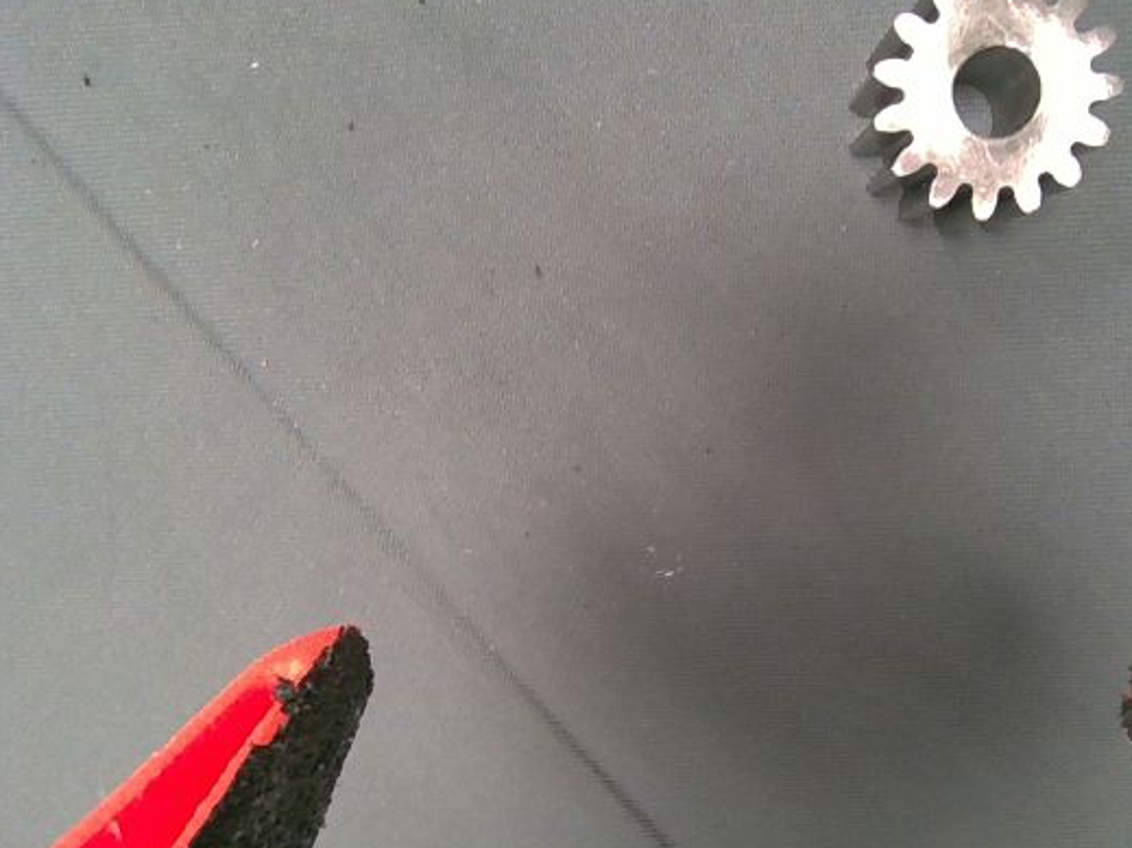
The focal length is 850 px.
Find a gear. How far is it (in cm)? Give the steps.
Position in the image: (978, 35)
Endpoints: (896, 18), (1077, 144)
Span in pixels = √((1077 − 896)² + (144 − 18)²) = 221 px
True span ≈ 3.8 cm
Distance from the camera = focal length × true span ÷ span in pixels = 850 × 3.8 ÷ 221 = 14.6 cm
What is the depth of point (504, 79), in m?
0.168
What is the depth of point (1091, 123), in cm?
14.3
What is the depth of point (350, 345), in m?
0.179
